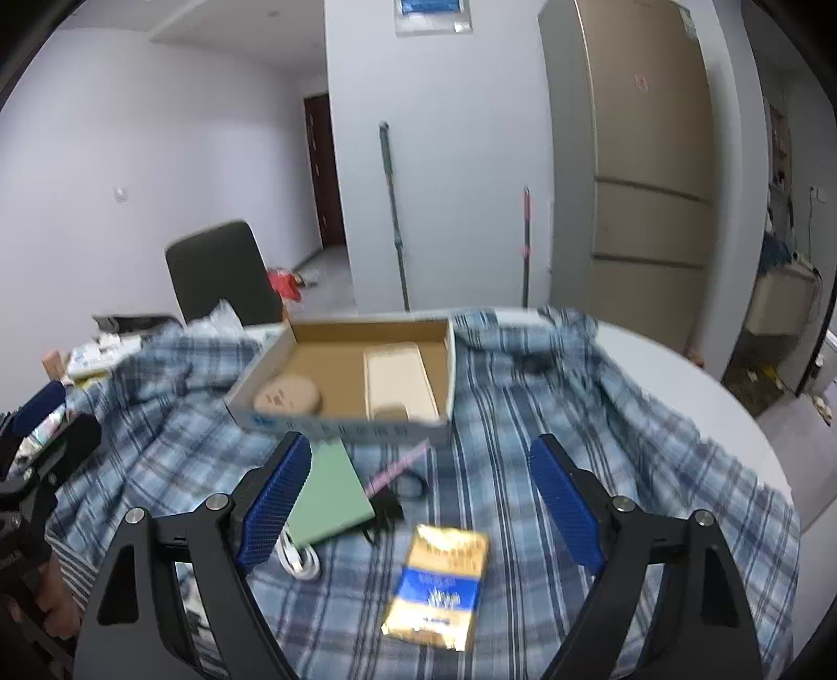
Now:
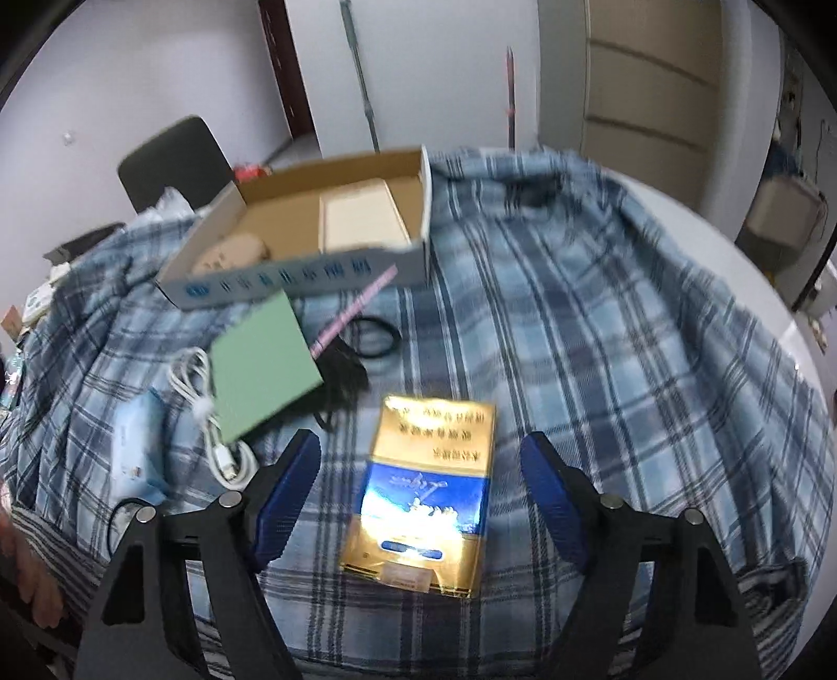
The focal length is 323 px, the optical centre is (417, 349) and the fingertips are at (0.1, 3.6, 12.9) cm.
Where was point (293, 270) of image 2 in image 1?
[348, 426]
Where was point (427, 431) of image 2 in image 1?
[444, 550]
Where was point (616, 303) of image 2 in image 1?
[587, 458]
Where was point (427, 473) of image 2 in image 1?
[442, 576]
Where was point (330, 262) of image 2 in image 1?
[379, 426]
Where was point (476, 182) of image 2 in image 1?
[490, 354]
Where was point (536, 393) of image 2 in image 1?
[519, 528]
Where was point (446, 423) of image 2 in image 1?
[456, 545]
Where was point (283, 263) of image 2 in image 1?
[341, 419]
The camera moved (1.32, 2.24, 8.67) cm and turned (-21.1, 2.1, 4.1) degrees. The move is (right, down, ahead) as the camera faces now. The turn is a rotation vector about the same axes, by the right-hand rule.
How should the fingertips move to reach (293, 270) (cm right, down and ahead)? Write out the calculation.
In image 1: (348, 426)
Lens distortion: too large to triangulate
Depth by eye ≈ 20.9 cm
Right of the camera ≈ -8.7 cm
Down from the camera ≈ -5.5 cm
Offset = (right, down, depth) - fingertips = (-8.7, -5.5, 20.9) - (0.1, 3.6, 12.9) = (-8.8, -9.1, 8.0) cm
Between the fingers? no
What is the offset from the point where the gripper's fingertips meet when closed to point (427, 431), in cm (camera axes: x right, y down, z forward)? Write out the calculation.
In image 1: (444, 550)
Lens distortion: too large to triangulate
Depth by eye ≈ 13.7 cm
Right of the camera = (x - centre x) × depth / focal length = (427 - 417) × 13.7 / 323 = 0.4 cm
Down from the camera = (y - centre y) × depth / focal length = (431 - 349) × 13.7 / 323 = 3.5 cm
Offset = (right, down, depth) - fingertips = (0.4, 3.5, 13.7) - (0.1, 3.6, 12.9) = (0.3, -0.1, 0.8) cm
Between the fingers? maybe
